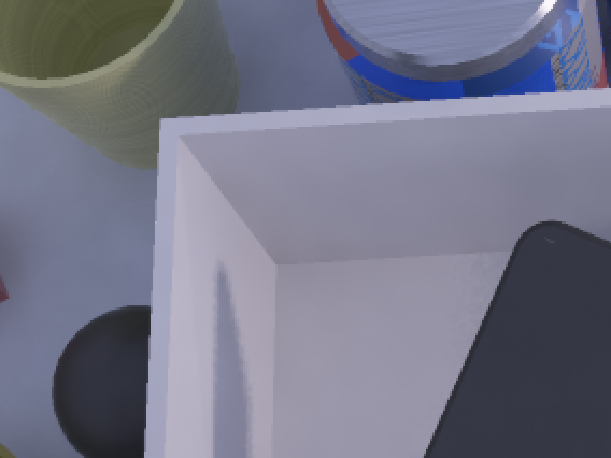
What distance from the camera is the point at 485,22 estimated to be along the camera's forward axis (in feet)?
1.608

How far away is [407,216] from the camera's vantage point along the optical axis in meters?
0.565

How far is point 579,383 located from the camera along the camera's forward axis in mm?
464

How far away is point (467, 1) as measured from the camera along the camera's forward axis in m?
0.494

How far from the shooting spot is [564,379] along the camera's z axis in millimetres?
465

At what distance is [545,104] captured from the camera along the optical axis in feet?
1.589

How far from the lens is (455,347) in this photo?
58.8 centimetres
